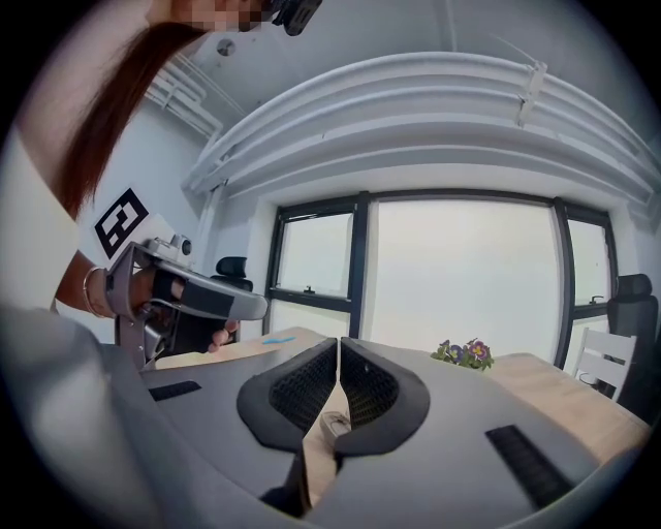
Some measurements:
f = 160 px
between the spot at 352,287 and the spot at 320,286 which is further from camera
Reply in plain English.
=> I think the spot at 320,286.
Quick one: the spot at 414,348 or the spot at 276,194, which is farther out from the camera? Reply in plain English.
=> The spot at 276,194 is the more distant one.
Order the spot at 385,256 and the spot at 271,177 by distance to the camera: which is closest? Reply in plain English.
=> The spot at 385,256 is the nearer one.
distance camera the spot at 458,278
Reply in plain English.
=> About 90.2 cm from the camera.
